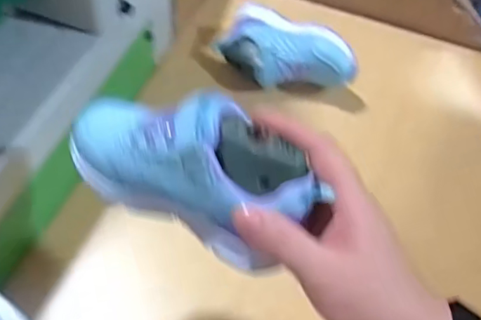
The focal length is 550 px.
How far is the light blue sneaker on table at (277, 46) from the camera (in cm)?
67.4
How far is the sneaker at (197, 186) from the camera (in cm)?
34.4
